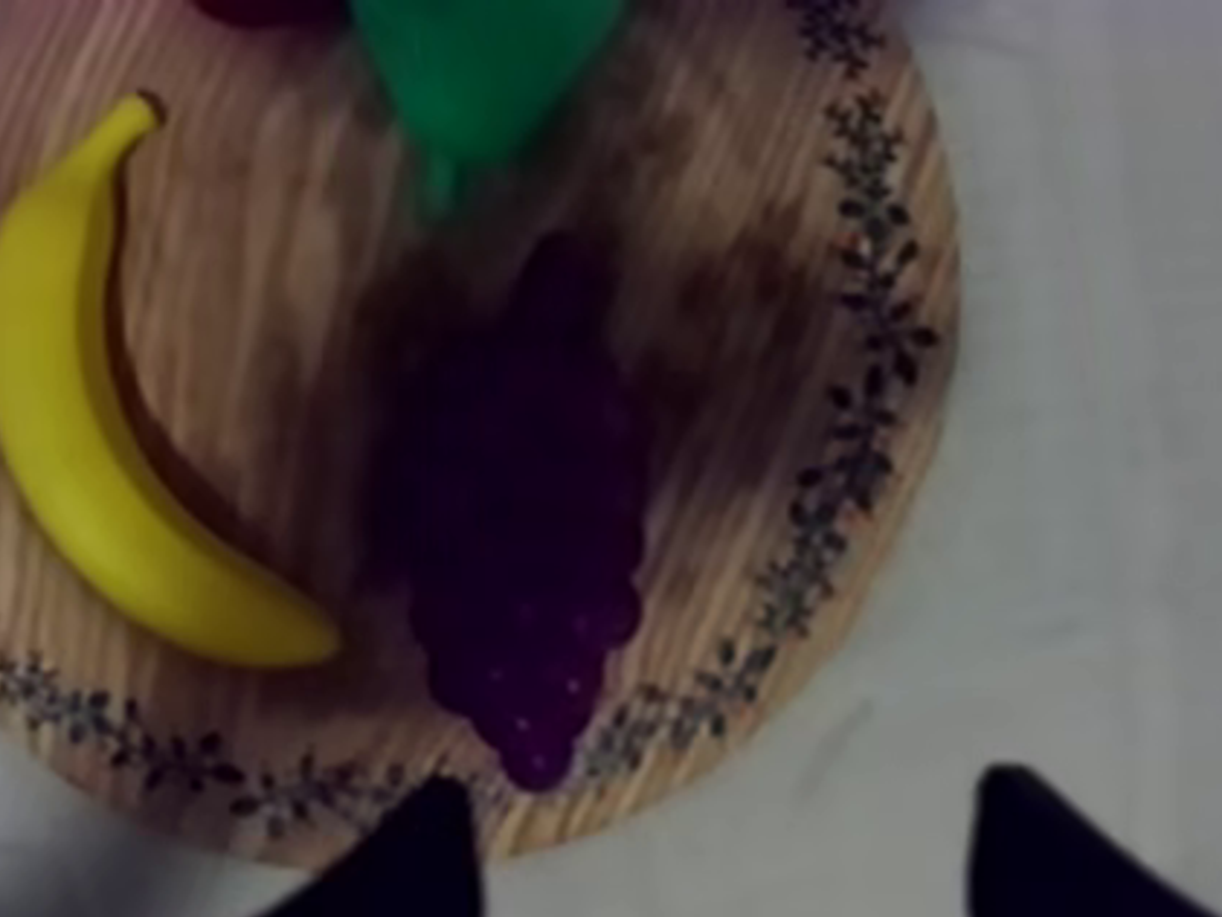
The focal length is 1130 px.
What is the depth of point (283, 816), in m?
0.276
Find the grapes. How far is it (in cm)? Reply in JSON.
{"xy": [526, 523], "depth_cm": 23.9}
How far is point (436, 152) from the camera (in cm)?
24.2
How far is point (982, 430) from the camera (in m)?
0.310
